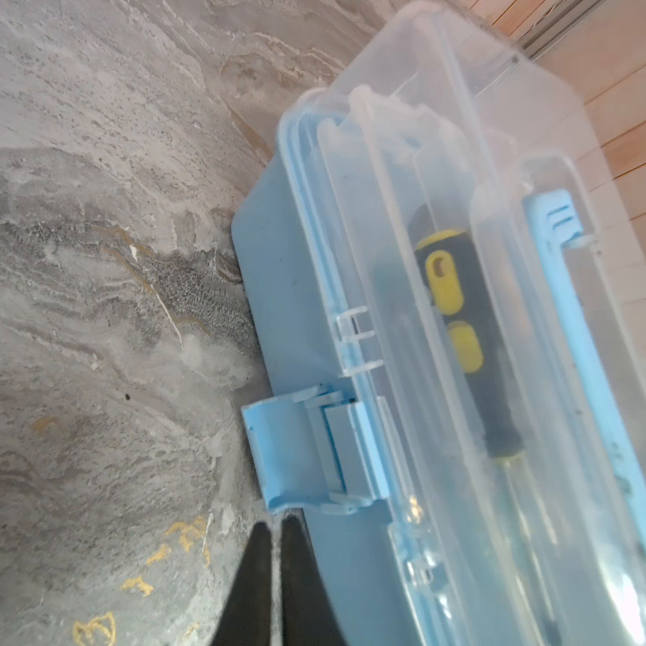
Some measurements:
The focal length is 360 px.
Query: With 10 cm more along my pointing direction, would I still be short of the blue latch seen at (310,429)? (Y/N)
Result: N.
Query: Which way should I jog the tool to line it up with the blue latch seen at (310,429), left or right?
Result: right
